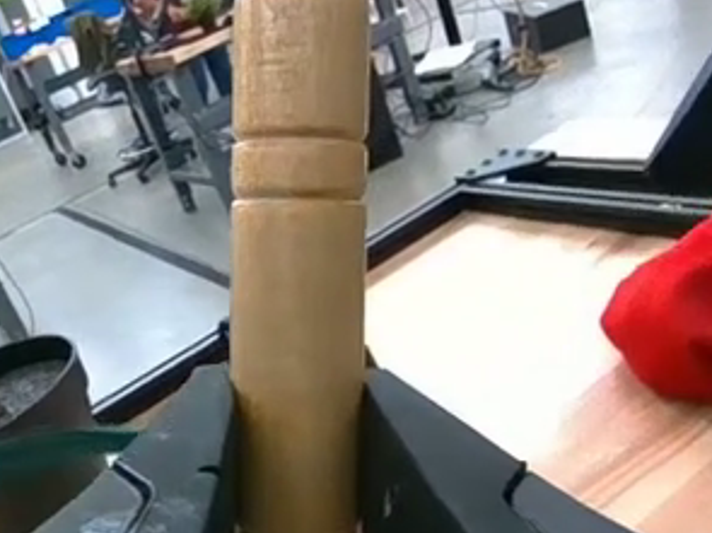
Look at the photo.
The front-to-back separation from the surface at [160, 312] back to the surface at [452, 143] is 0.78 m.
The surface at [587, 346] appears at a camera distance of 0.47 m.
Between the surface at [133, 223] and the trowel located at [298, 206], the nearer to the camera turns out to be the trowel located at [298, 206].
Between the surface at [160, 32] and the surface at [619, 157], the greater distance from the camera belongs to the surface at [160, 32].
The distance between the lens and the surface at [585, 71] is 4.09 m.
